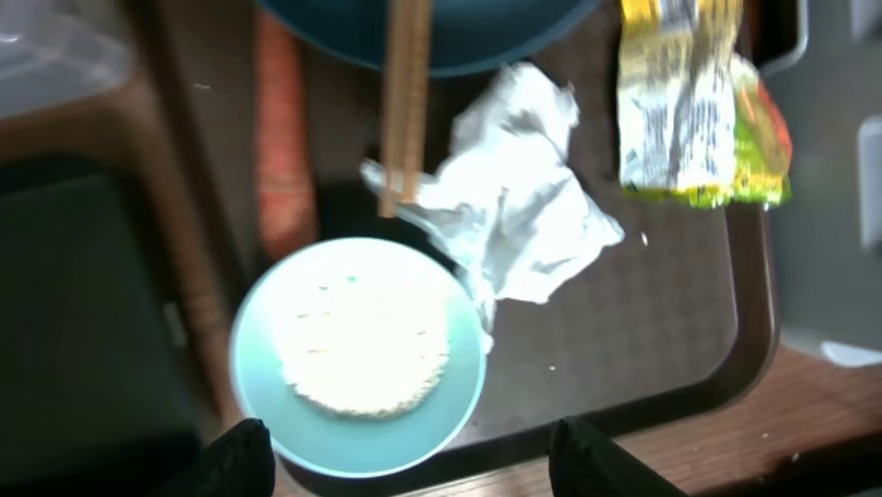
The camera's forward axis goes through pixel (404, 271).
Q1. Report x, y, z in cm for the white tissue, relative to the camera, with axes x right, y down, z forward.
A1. (4.6, -2.9, 23.2)

